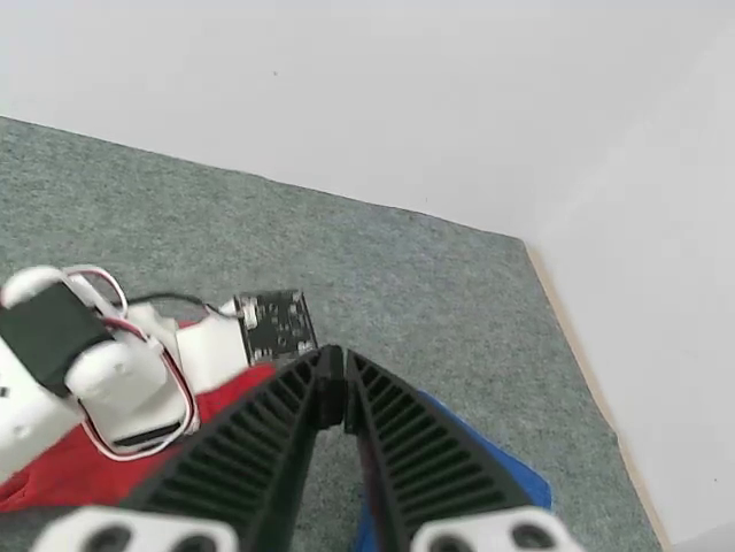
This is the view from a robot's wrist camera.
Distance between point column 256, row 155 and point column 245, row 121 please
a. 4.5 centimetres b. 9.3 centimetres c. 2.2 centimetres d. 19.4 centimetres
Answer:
a.
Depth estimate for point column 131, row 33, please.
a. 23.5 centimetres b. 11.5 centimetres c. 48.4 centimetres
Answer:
c.
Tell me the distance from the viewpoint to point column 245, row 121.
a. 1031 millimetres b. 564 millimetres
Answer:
b.
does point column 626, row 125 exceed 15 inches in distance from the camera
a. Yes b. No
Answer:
a.
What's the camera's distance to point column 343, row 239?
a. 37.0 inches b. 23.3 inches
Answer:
b.
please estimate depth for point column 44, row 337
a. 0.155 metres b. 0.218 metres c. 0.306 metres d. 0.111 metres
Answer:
b.
